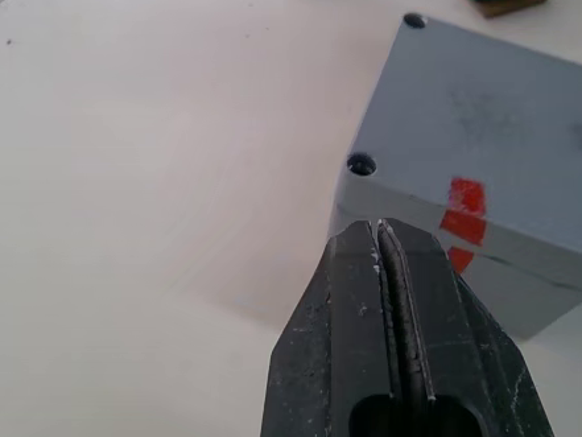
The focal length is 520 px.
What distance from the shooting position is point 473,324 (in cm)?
6.6

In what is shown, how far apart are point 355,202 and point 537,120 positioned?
56 mm

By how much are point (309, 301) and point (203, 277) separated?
0.290ft

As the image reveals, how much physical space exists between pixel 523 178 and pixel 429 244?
0.06 m

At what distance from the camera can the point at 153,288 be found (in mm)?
153

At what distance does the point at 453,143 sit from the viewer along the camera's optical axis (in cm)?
12.7

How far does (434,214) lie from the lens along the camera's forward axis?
0.383 ft

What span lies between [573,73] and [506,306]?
0.231 feet

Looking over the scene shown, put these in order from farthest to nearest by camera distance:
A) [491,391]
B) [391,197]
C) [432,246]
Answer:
[391,197] > [432,246] > [491,391]

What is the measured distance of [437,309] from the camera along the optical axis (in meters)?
0.07

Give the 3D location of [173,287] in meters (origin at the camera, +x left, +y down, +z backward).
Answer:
(0.034, 0.020, -0.153)

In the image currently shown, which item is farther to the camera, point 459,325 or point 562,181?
point 562,181

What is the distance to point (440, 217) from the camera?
0.385 feet

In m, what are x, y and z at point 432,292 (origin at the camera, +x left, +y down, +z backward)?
(-0.019, 0.010, -0.068)

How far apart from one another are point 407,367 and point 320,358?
0.034ft

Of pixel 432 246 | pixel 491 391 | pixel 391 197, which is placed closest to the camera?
pixel 491 391

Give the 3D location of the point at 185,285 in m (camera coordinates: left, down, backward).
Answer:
(0.030, 0.019, -0.154)

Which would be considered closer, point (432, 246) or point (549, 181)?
point (432, 246)

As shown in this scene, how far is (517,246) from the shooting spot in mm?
117

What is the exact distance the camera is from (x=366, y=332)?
0.06 m

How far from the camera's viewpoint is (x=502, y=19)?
9.18 inches

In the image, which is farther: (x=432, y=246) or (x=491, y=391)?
(x=432, y=246)
